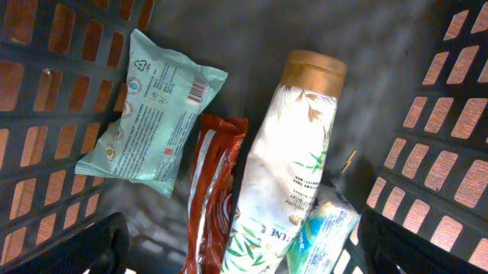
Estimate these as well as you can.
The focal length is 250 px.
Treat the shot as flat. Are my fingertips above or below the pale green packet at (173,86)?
below
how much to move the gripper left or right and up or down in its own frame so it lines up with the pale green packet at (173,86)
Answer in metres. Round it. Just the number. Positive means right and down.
-0.06, -0.02
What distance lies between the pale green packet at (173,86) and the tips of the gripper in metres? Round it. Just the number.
0.14
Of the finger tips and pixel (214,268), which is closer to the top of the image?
the finger tips
